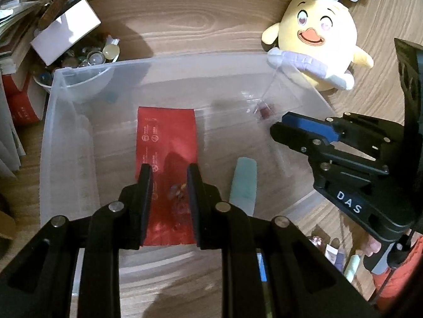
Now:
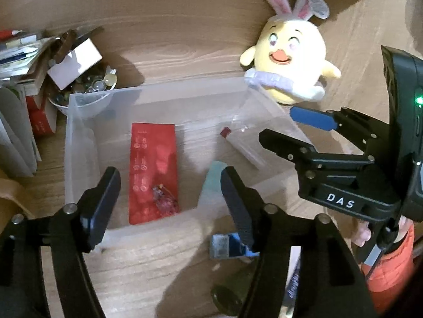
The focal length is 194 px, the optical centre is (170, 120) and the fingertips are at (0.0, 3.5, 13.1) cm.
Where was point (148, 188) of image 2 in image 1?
[159, 196]
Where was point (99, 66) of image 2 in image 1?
[98, 36]
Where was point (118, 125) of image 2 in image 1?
[121, 110]
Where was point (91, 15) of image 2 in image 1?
out of view
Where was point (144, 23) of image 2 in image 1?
out of view
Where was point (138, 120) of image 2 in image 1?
[146, 104]
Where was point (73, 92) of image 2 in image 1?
[61, 67]
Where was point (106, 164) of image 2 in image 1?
[105, 160]
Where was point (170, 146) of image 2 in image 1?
[188, 137]
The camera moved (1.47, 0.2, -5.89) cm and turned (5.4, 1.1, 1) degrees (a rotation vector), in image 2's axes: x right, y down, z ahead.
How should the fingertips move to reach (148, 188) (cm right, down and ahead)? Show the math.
In image 1: (159, 196)
Lens distortion: small
With the camera's turn undone = (159, 196) rotated by (-5.4, -1.1, -1) degrees = (156, 218)
Disparity in y = 218 - 188 = 30 px
Pixels from centre = 218 - 120 = 98 px
Depth = (focal length × move down - pixels from centre × move ahead) / disparity = (194 × 0.2 - 98 × (-5.89)) / 30 = (38.8 - (-577.22)) / 30 = 616.02 / 30 = 20.5 cm
Right of the camera ≈ -2.5 cm
Down from the camera ≈ 7.5 cm
Offset = (right, down, depth) - fingertips = (-2.5, 7.5, 20.5) - (0.0, 3.5, 13.1) = (-2.5, 4.0, 7.4) cm
Between the fingers? no
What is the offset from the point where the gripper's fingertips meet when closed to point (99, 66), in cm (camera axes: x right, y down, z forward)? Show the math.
In image 1: (98, 36)
Lens distortion: too large to triangulate
Estimated depth ≈ 27.9 cm
Right of the camera ≈ -11.1 cm
Down from the camera ≈ -8.4 cm
Offset = (right, down, depth) - fingertips = (-11.1, -8.4, 27.9) - (0.0, 3.5, 13.1) = (-11.1, -11.9, 14.8) cm
Between the fingers? no
